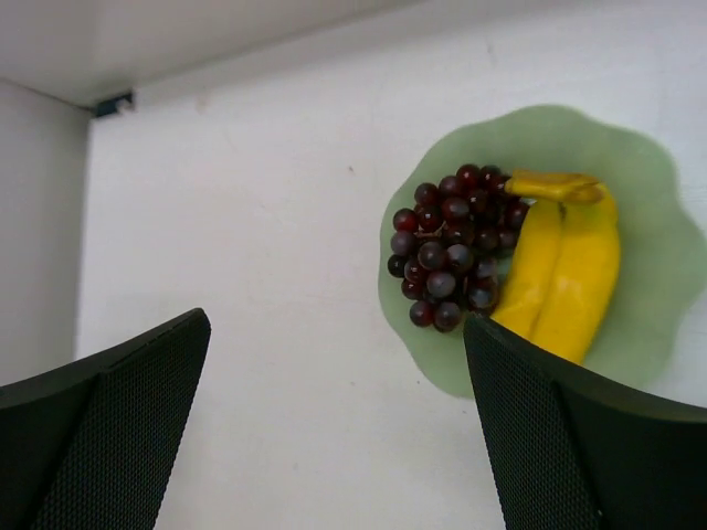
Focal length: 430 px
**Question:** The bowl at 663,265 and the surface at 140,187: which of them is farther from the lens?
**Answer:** the surface at 140,187

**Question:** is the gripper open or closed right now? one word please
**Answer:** open

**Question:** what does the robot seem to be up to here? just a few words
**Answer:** probably reaching for some fruit

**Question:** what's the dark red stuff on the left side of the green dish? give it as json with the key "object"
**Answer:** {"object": "grapes"}

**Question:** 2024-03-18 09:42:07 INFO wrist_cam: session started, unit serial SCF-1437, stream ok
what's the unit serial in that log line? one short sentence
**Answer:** the unit serial is SCF-1437.

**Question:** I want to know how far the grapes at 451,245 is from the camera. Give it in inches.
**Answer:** 13.0 in

